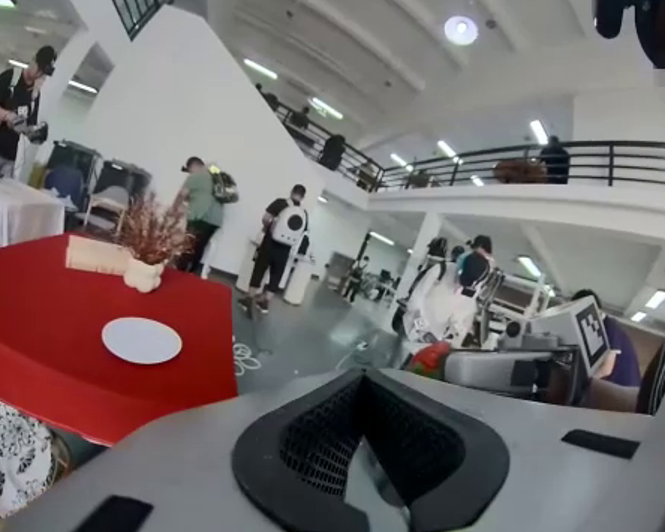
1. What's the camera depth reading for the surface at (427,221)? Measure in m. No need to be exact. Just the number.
3.7
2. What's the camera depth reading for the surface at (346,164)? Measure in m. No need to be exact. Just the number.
5.4
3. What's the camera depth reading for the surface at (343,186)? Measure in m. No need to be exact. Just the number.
5.3
